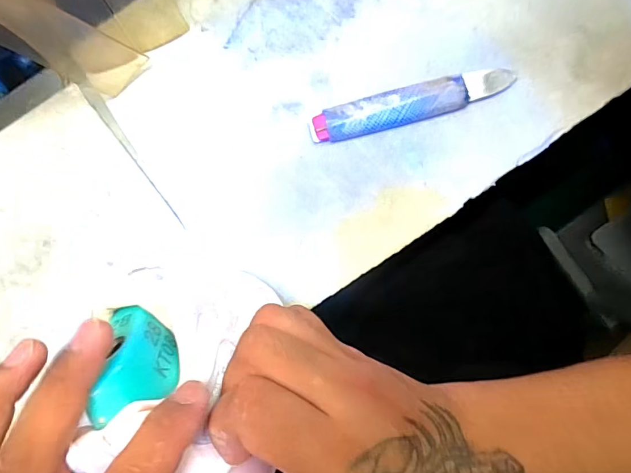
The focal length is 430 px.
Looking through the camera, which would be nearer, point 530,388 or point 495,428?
point 495,428

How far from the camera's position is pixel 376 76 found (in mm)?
345

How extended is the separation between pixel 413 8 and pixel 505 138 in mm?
129

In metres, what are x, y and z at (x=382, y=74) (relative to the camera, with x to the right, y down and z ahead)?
(0.054, -0.131, 0.344)

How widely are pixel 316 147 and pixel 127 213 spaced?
166 mm

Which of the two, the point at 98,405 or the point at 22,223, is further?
the point at 22,223

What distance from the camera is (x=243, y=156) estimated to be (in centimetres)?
35.4

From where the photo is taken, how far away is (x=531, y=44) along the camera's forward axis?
0.34m

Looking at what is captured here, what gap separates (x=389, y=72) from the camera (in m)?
0.34

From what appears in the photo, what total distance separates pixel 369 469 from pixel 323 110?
0.26 m

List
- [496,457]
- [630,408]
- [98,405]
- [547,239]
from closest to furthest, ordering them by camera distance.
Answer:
[98,405]
[496,457]
[630,408]
[547,239]

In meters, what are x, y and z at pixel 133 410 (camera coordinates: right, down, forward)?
(-0.072, 0.069, 0.168)

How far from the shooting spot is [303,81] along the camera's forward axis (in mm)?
351

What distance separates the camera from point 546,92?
0.34m

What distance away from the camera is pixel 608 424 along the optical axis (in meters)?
0.22

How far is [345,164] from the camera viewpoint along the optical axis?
0.35m

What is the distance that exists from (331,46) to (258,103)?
76 mm

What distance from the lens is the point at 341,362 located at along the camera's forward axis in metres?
0.19

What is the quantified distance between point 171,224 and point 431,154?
223 mm

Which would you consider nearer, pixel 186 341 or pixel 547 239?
pixel 186 341

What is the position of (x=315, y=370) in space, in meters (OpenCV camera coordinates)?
(0.000, 0.057, 0.183)

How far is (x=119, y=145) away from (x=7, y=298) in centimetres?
16.2

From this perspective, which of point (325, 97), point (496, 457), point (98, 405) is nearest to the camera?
point (98, 405)
